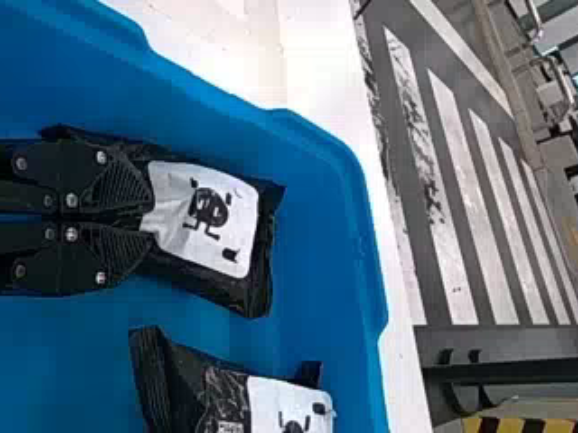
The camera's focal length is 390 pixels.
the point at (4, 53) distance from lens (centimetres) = 15
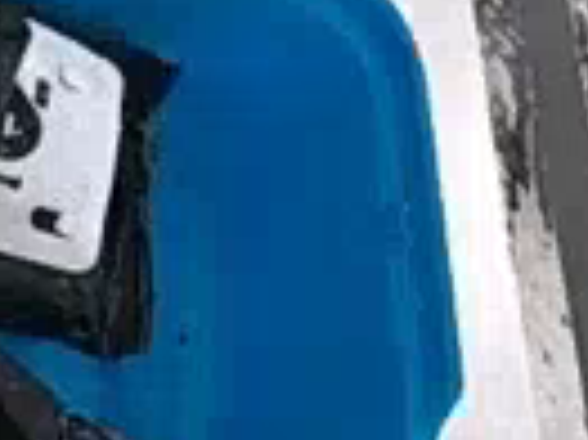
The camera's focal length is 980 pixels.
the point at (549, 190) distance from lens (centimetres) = 229
